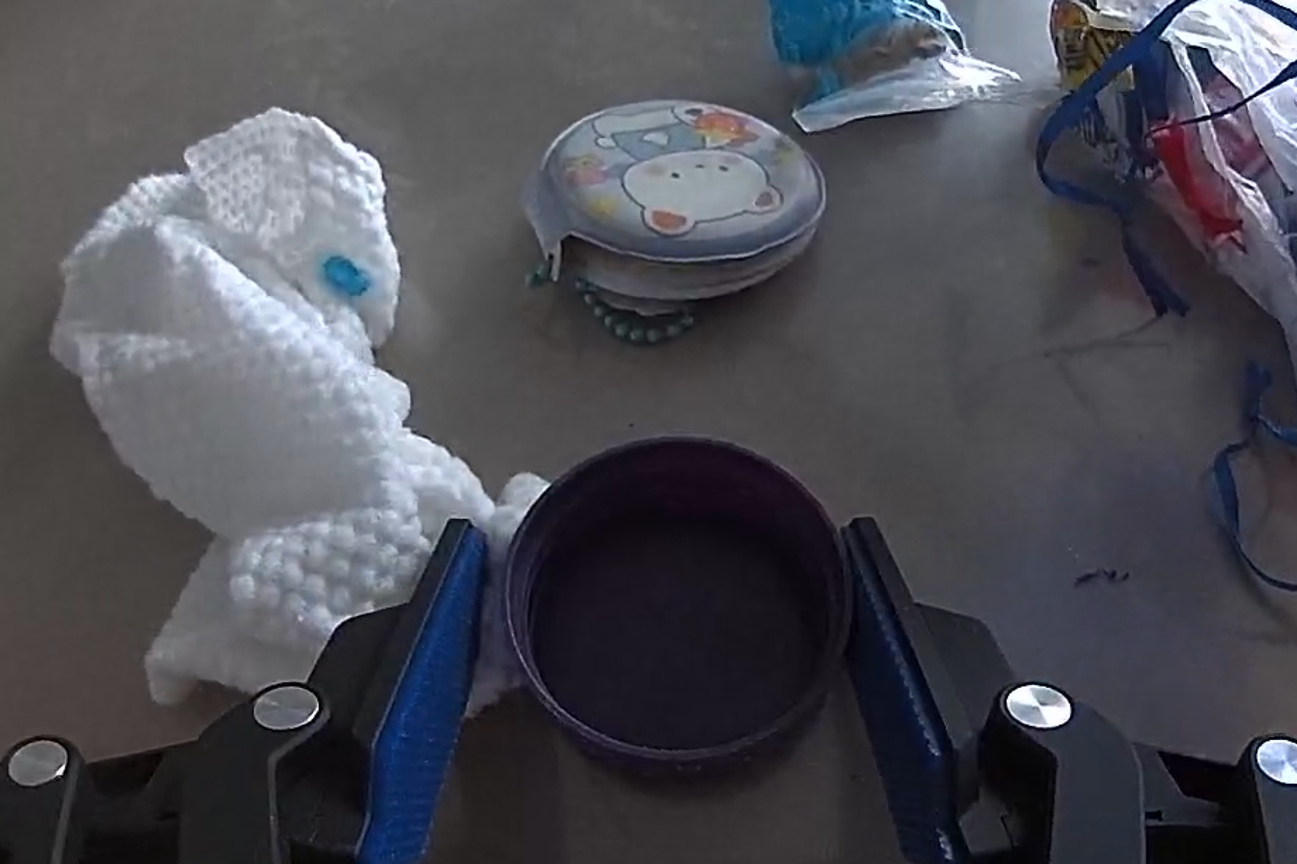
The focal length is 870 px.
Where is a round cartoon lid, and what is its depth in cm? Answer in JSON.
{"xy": [653, 179], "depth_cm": 16.2}
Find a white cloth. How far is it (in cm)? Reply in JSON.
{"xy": [230, 300], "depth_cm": 12.5}
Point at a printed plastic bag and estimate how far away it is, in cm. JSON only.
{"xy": [864, 33], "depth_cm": 19.3}
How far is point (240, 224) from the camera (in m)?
0.146
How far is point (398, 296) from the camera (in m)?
0.169
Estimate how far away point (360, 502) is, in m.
0.119
